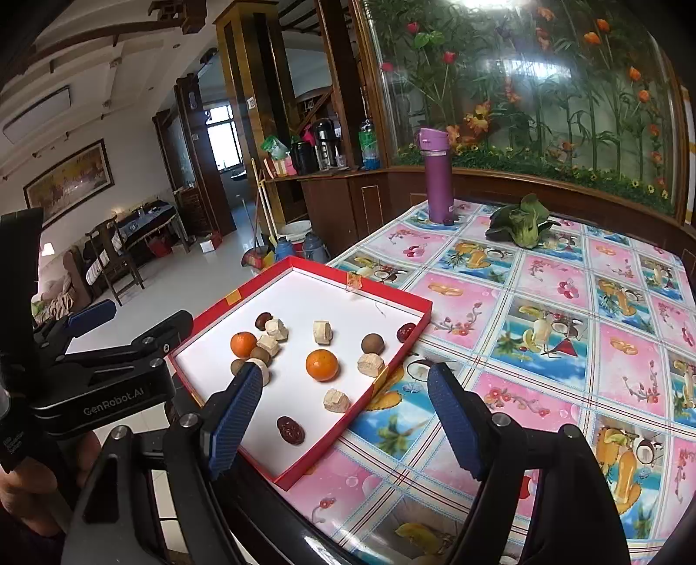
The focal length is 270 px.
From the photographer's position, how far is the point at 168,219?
9.597ft

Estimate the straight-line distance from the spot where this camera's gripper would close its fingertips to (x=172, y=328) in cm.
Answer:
10.6

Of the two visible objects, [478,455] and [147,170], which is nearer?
[478,455]

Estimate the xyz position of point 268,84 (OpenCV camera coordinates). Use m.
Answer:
(-0.620, -1.698, 1.618)

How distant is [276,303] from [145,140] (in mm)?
5109

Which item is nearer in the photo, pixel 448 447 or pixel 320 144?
pixel 448 447

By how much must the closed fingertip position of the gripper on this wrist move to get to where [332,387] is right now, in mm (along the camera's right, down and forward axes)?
(-14, 57, 130)

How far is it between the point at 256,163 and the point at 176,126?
2.68 metres

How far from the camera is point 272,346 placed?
29.3cm

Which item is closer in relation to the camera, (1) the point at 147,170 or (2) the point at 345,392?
(2) the point at 345,392

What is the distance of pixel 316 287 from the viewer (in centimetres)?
41.0

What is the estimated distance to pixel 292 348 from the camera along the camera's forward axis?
12.18 inches

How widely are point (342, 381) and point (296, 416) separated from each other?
0.194 feet

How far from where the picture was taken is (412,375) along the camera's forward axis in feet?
0.86

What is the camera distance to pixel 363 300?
372 mm

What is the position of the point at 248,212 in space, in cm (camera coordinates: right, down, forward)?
(-147.9, -124.9, 379.4)

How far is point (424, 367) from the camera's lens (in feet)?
0.88

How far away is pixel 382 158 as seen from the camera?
1.43m

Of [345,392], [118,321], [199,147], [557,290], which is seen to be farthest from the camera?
[199,147]

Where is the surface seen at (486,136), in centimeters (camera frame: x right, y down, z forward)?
(72.4, -80.8, 105.6)

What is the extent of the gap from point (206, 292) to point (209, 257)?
901 millimetres

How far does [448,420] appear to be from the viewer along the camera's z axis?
0.09 m

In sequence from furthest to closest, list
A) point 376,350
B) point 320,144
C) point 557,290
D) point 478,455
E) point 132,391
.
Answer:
point 320,144, point 557,290, point 376,350, point 132,391, point 478,455

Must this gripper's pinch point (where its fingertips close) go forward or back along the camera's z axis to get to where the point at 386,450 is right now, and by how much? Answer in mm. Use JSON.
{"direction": "forward", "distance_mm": 69}

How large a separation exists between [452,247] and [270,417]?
41.7cm

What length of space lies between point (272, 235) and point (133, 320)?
159.8 centimetres

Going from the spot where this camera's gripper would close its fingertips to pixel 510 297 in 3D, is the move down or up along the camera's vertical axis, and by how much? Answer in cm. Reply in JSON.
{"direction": "up", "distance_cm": 3.2}
